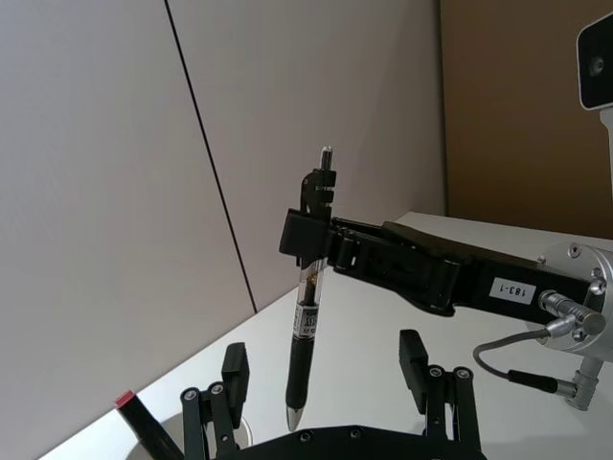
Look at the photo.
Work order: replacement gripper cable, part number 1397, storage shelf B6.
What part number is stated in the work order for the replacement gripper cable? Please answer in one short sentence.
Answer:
The stated part number is 1397.
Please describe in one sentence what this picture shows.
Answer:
A black robotic gripper extending from the right holds a pen upright above a white surface, while the jaws of another gripper are visible at the bottom of the frame.
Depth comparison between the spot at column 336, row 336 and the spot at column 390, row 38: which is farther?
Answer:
The spot at column 390, row 38
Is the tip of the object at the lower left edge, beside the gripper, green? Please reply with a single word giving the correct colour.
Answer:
Red.
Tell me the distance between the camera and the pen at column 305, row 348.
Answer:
7.3 in
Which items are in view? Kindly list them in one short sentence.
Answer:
In view are a pen, two black grippers, a cable with metal connectors, a white label, a red-tipped black object and a white surface.
